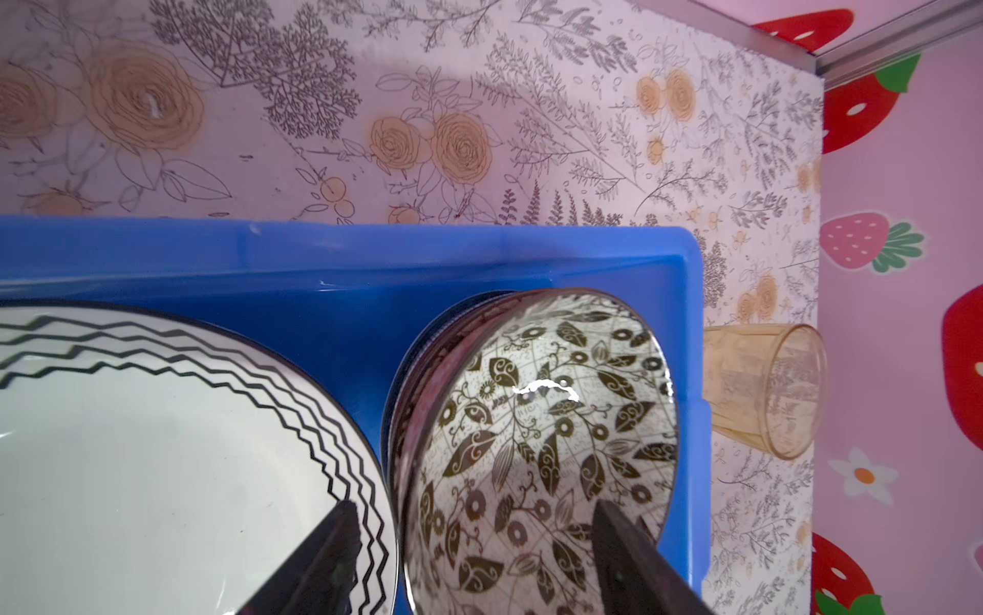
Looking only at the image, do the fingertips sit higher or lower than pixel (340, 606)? higher
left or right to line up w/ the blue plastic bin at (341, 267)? left
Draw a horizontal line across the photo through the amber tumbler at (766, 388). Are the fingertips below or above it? below
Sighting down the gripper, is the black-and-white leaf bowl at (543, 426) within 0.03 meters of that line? no
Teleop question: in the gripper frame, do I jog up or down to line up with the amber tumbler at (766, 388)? down
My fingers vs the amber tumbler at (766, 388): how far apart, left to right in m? right by 0.175
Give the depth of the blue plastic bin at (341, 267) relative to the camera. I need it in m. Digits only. 0.092
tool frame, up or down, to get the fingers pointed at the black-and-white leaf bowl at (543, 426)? down
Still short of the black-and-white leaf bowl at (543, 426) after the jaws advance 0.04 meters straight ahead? yes
